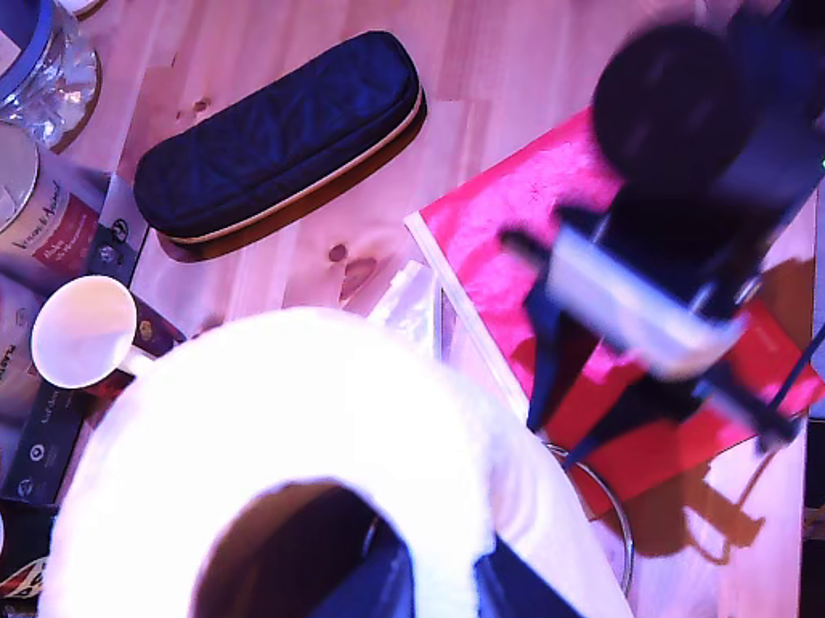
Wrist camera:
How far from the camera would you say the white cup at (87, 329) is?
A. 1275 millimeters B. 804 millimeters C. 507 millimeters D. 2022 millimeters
C
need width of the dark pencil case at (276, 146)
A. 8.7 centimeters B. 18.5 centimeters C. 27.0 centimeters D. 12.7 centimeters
A
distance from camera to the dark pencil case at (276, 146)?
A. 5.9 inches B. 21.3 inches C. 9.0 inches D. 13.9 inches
B
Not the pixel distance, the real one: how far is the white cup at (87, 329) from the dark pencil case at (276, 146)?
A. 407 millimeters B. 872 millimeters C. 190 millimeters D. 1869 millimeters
C
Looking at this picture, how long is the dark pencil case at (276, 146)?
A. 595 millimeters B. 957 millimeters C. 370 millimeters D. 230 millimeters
D
